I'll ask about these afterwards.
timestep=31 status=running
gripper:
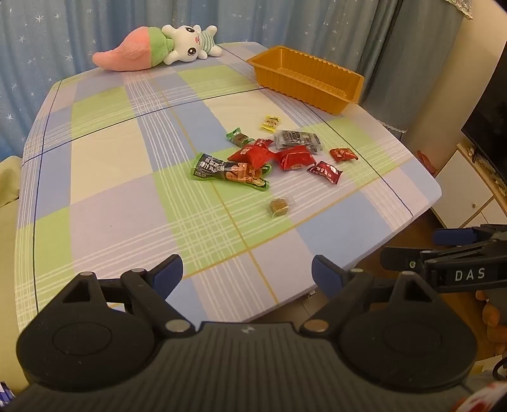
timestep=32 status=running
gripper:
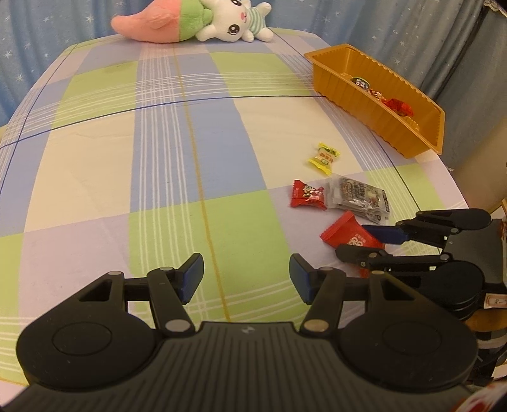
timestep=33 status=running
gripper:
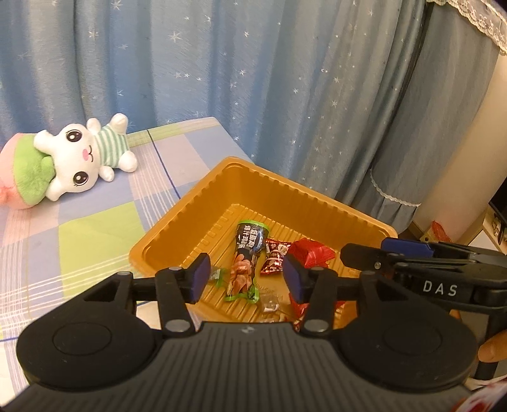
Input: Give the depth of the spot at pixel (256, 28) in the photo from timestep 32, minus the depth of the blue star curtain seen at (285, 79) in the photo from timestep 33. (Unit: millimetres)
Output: -214 mm
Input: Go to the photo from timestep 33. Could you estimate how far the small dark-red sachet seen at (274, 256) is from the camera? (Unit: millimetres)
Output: 294 mm
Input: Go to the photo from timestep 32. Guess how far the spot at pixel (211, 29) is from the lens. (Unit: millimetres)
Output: 418 mm
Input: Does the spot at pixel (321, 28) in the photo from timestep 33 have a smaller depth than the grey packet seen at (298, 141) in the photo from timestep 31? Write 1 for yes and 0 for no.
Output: 0
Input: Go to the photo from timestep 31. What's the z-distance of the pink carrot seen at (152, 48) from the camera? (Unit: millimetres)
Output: 500 mm
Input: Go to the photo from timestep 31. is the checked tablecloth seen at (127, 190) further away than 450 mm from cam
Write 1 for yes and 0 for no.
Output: 0
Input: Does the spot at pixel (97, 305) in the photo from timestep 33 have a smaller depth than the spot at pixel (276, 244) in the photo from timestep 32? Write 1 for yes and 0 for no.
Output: 1
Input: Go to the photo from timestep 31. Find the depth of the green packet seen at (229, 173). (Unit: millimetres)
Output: 333 mm
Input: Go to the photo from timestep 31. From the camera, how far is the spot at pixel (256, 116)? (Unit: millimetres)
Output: 458 mm
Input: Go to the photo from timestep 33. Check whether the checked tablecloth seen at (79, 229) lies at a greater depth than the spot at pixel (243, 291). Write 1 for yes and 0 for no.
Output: 1
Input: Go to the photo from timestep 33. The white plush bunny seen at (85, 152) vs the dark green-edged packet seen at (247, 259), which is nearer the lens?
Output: The dark green-edged packet
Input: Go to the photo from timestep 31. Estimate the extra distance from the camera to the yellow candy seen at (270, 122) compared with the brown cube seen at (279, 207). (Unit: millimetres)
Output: 113 mm
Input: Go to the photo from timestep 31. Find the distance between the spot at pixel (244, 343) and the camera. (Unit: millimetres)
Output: 54 mm
